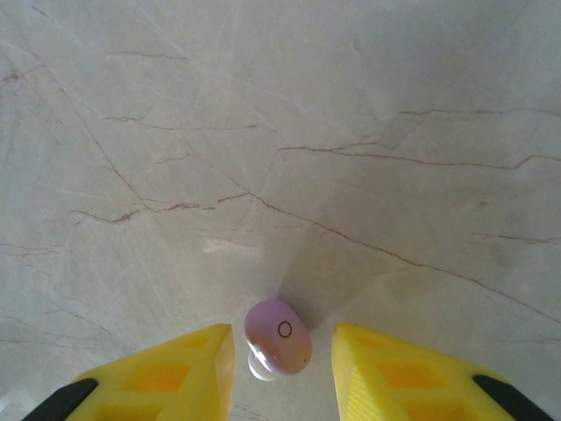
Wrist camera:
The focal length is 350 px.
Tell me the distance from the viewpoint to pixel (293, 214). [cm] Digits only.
8.8

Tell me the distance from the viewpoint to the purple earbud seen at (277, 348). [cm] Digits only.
9.3

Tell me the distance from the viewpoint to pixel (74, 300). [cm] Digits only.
13.7

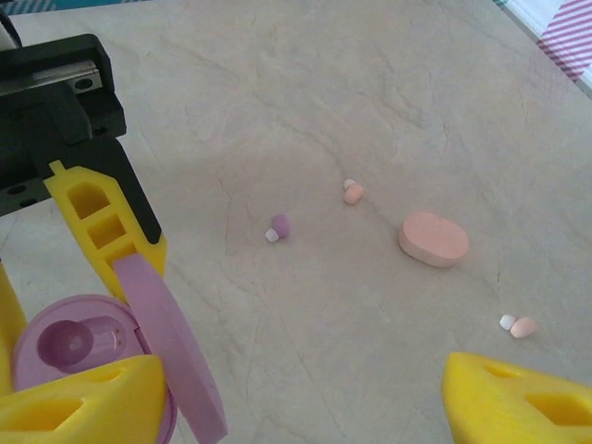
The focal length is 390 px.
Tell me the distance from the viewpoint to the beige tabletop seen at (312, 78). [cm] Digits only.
48.1

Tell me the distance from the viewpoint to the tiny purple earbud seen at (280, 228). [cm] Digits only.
35.9

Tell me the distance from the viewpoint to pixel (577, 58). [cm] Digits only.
51.0

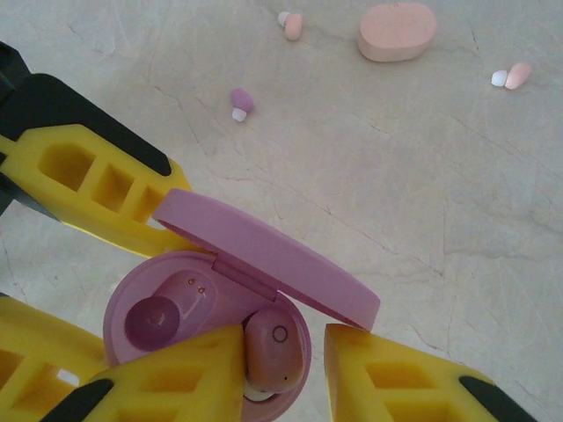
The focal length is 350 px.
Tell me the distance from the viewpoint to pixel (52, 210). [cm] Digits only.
9.2

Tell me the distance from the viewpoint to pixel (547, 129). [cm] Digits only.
27.1

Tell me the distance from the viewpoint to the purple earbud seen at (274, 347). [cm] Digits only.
9.0

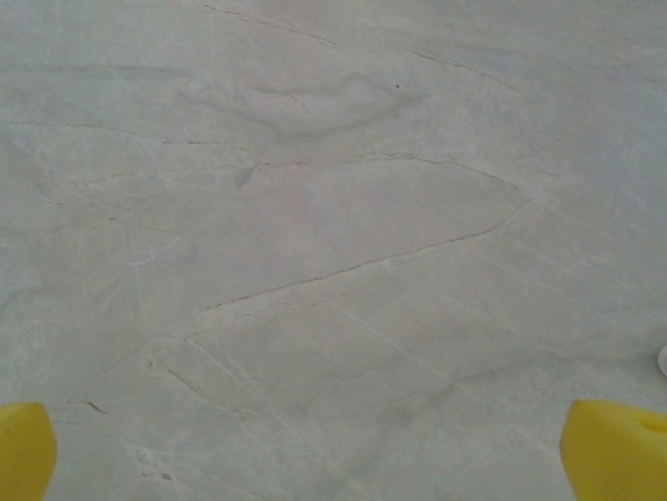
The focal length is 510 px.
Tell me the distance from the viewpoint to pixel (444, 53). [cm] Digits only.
22.8

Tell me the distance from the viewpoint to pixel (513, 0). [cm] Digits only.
25.6

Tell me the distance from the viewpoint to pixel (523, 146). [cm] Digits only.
19.9

